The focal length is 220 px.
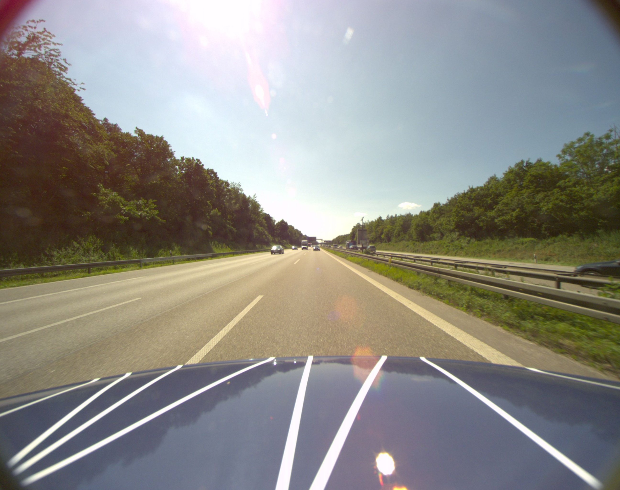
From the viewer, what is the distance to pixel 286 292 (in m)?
7.83

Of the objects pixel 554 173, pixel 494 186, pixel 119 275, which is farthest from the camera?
pixel 494 186

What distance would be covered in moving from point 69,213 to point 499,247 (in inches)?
2010

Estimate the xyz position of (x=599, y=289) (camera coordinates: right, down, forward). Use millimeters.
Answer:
(6177, 898, 4671)

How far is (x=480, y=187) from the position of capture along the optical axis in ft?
140

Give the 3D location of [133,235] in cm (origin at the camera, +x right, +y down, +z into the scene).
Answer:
(-1996, -131, 2440)

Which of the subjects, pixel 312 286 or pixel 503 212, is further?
pixel 503 212

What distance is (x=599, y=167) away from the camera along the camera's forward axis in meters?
29.1

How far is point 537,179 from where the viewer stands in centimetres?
3426

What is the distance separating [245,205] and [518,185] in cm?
6017

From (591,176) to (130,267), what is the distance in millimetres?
53781

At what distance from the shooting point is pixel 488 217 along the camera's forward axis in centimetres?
3672

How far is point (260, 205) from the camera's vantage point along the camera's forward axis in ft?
233

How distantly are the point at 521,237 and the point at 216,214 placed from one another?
53613 millimetres

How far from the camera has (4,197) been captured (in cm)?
1424

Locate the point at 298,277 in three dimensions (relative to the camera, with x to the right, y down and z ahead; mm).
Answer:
(-630, 1547, 11104)

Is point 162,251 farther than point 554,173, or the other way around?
point 554,173

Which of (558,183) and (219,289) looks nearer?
(219,289)

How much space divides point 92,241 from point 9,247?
4.86m

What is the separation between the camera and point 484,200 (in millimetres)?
39499

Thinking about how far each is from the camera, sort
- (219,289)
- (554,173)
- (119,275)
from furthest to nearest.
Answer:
(554,173) > (119,275) > (219,289)

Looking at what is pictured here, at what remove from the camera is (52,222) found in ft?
57.2

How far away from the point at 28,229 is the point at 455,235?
58925mm
